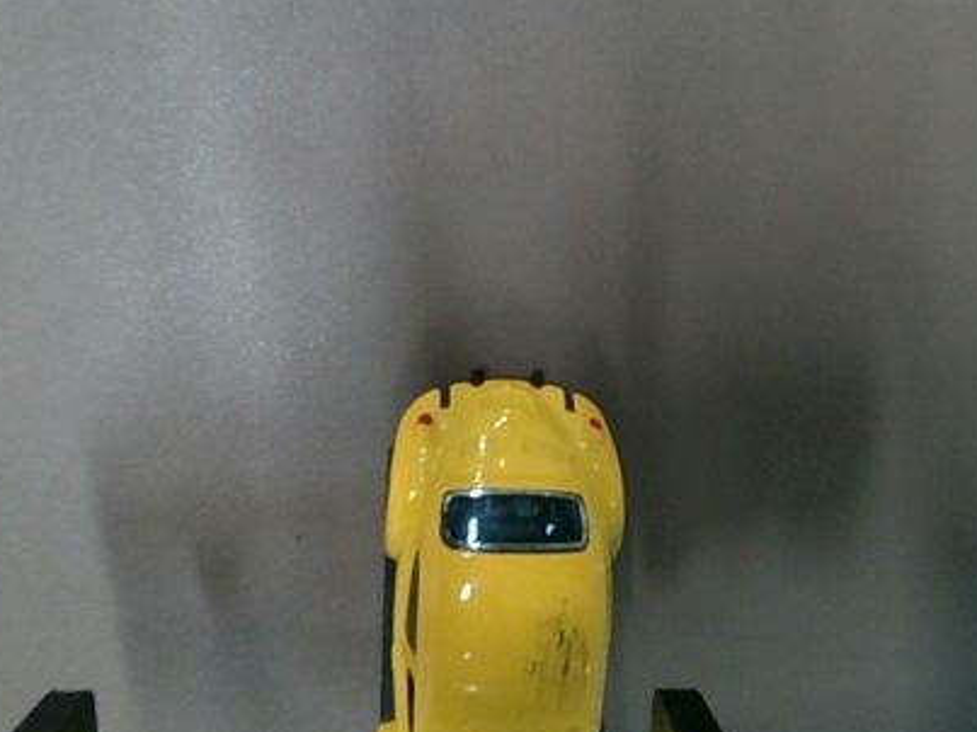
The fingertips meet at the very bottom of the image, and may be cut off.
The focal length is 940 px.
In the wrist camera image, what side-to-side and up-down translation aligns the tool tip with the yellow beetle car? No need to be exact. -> Jog 2 cm right and 4 cm up.
